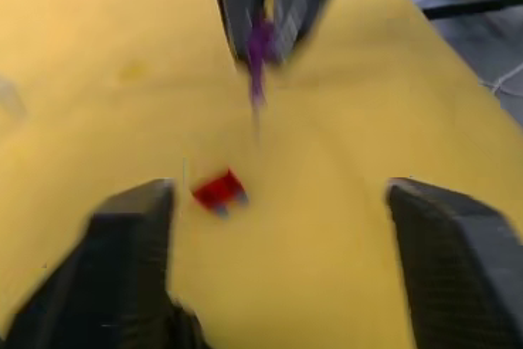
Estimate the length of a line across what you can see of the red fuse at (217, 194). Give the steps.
Actual size ≈ 1.9 cm
Opposite edges: (202, 205), (239, 181)
Apparent size = √((239 − 202)² + (205 − 181)²) = 44 px
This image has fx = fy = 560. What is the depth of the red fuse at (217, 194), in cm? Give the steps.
Distance from the camera = focal length × actual size ÷ apparent size = 560 × 1.9 ÷ 44 = 24.2 cm
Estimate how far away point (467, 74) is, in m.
0.27
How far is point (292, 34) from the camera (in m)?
0.11
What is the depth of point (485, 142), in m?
0.24
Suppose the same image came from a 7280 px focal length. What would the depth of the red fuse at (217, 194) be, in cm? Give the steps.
Distance from the camera = focal length × actual size ÷ apparent size = 7280 × 1.9 ÷ 44 = 314.4 cm
